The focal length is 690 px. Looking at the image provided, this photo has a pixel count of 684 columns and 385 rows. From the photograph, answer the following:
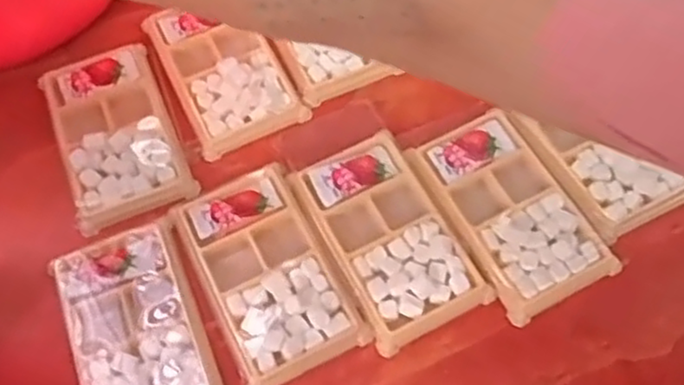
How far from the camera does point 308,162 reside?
0.474m

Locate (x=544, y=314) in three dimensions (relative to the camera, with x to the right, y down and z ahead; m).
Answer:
(0.125, 0.075, 0.425)

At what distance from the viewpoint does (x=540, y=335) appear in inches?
16.30

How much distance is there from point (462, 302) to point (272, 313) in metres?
0.116

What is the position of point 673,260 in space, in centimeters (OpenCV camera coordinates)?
(20.7, 4.2, 43.0)

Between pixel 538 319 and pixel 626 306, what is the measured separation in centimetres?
5.8

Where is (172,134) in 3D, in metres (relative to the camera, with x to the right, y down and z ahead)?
(-0.118, -0.040, 0.479)

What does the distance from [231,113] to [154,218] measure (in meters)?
0.089

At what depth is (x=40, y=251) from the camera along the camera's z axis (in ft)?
1.496

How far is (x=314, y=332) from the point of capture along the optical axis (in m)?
0.411

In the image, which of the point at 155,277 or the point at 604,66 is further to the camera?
the point at 155,277

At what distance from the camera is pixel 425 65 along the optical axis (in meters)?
0.306

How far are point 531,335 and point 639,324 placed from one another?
70 millimetres

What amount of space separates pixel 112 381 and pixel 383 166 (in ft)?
0.704

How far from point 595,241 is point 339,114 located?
193 millimetres

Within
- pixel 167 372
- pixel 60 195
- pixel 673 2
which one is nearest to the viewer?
pixel 673 2

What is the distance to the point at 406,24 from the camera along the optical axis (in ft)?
0.957

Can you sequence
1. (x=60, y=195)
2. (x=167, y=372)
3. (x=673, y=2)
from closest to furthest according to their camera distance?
(x=673, y=2) → (x=167, y=372) → (x=60, y=195)

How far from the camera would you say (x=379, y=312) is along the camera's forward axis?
41.8 centimetres

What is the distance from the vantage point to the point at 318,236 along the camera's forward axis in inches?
17.30

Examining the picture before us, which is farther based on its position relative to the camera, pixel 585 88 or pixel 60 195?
pixel 60 195

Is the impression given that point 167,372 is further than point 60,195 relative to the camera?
No

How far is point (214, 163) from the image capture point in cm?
47.7
